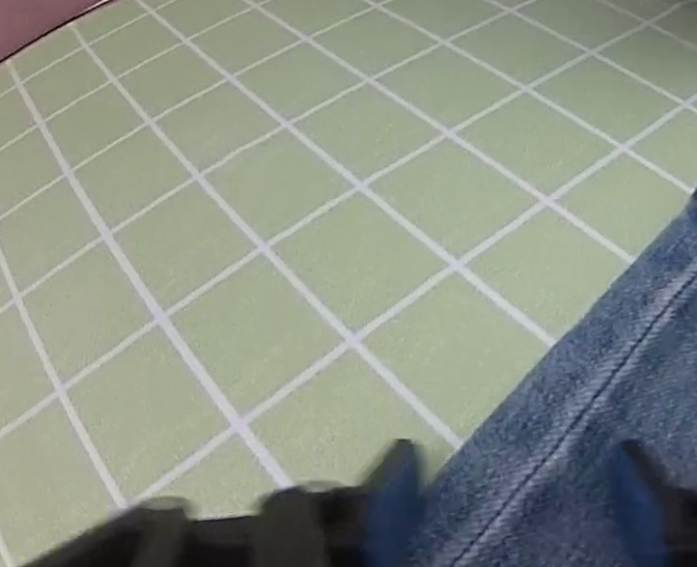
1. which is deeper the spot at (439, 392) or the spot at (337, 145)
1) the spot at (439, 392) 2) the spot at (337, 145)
2
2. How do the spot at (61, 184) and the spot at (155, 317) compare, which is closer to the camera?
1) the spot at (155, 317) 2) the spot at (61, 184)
1
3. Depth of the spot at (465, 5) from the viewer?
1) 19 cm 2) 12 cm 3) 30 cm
3
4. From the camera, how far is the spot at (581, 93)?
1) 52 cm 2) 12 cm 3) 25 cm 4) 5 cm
3
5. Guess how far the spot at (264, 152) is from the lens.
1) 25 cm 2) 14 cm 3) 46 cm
1
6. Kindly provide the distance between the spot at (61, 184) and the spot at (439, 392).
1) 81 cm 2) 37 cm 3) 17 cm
3
